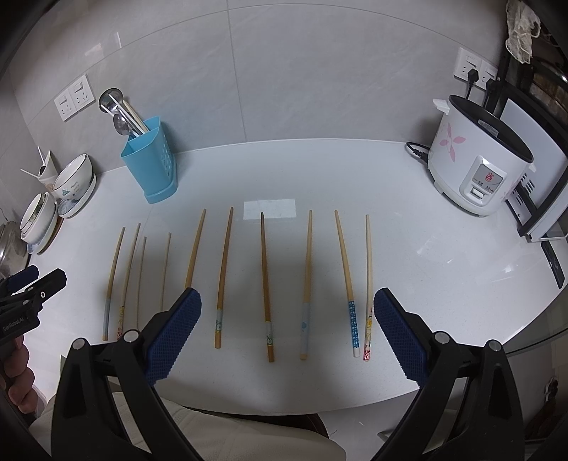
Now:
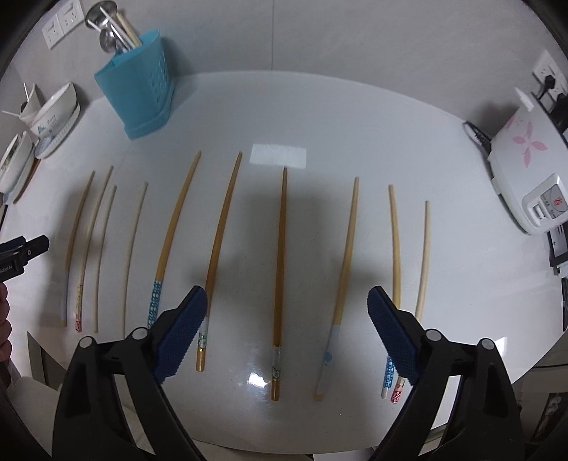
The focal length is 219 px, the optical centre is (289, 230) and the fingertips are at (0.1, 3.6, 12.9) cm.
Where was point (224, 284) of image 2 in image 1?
[230, 288]
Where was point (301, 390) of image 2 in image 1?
[290, 352]
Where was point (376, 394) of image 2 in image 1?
[349, 354]
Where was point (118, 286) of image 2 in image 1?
[156, 302]
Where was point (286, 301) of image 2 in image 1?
[272, 292]
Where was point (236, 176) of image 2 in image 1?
[232, 223]
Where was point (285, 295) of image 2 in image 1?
[271, 289]
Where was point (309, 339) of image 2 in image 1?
[290, 315]
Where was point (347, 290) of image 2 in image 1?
[311, 280]
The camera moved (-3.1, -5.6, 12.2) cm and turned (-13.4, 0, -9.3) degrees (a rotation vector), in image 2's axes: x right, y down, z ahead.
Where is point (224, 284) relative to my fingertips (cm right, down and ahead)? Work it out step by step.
In image 1: (230, 288)
Lens distortion: small
With the camera's turn undone = (230, 288) rotated by (13.4, 0, 9.3) degrees = (227, 226)
Shift in y = 226 - 284 = -58 px
Pixels from centre = 226 - 230 = -4 px
Depth = (focal length × move down - pixels from centre × move ahead) / shift = (219 × (-5.6) - (-4) × 12.2) / (-58) = (-1226.4 - (-48.8)) / (-58) = -1177.6 / (-58) = 20.3 cm
Right of the camera ≈ -6.3 cm
Down from the camera ≈ 5.3 cm
From the fingertips = (right, down, depth) - fingertips = (-6.3, 5.3, 20.3) - (0.1, 3.6, 12.9) = (-6.4, 1.7, 7.4) cm
If I closed now, would that point be between the fingertips? no
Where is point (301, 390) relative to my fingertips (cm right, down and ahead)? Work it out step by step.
In image 1: (290, 352)
Lens distortion: too large to triangulate
Depth by eye ≈ 17.1 cm
Right of the camera ≈ 1.2 cm
Down from the camera ≈ 15.5 cm
From the fingertips = (right, down, depth) - fingertips = (1.2, 15.5, 17.1) - (0.1, 3.6, 12.9) = (1.1, 11.9, 4.2) cm
If I closed now, would that point be between the fingertips? no
